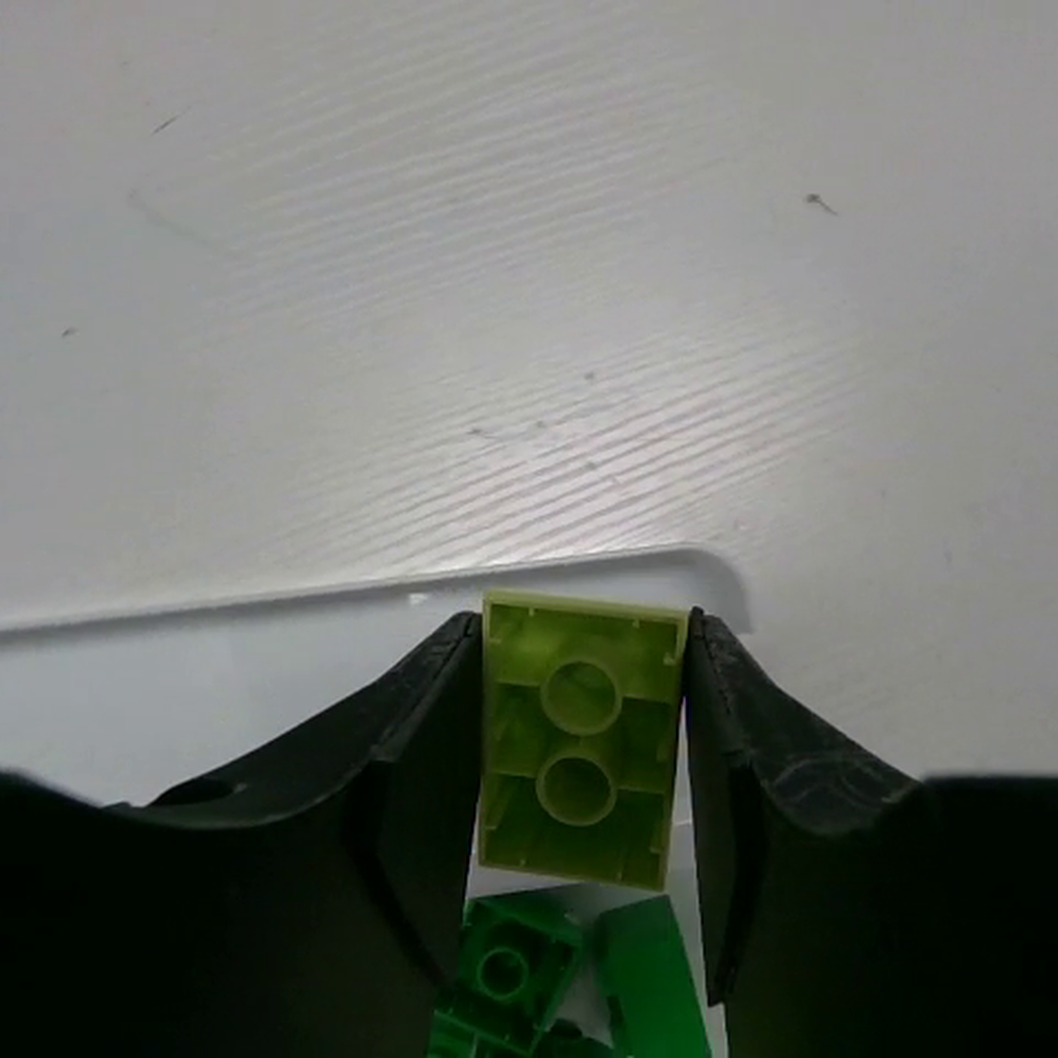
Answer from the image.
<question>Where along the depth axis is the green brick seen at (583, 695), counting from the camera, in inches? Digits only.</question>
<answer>5.3</answer>
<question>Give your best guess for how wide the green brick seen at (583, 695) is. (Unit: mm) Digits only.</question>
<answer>30</answer>
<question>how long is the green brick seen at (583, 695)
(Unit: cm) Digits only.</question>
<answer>4.4</answer>
